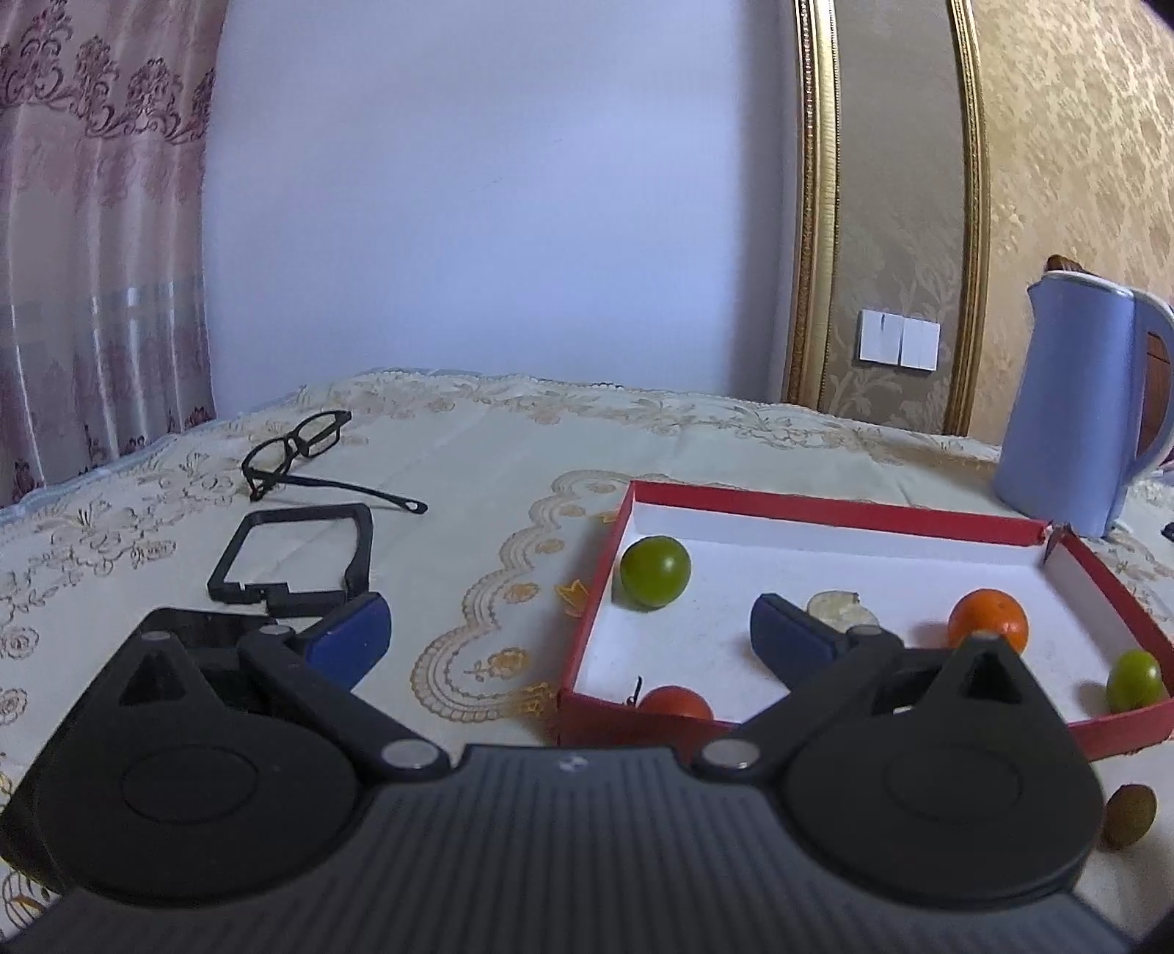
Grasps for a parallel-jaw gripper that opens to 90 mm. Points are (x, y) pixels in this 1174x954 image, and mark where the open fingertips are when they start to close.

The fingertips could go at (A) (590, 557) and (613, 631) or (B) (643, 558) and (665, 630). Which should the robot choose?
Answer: B

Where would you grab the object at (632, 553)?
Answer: [[599, 609], [700, 572]]

